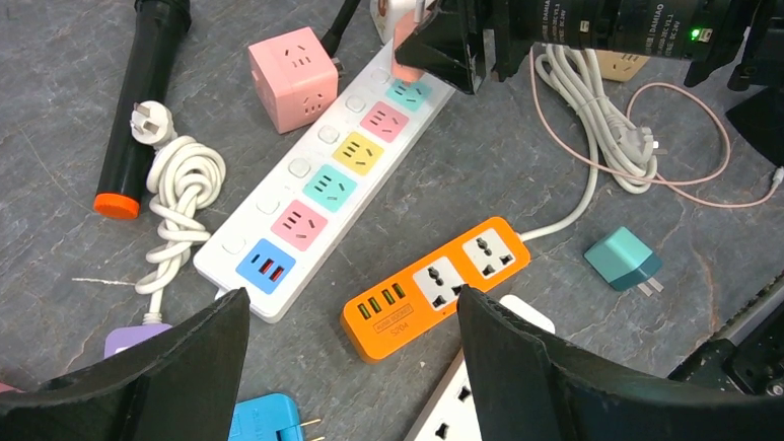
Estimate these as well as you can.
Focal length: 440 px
Turning the photo upside down by spinning it 180 degrees, on which side would the white plug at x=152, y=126 appear, left or right? right
Swiping the white plug away from the gripper: left or right, from the camera's view? left
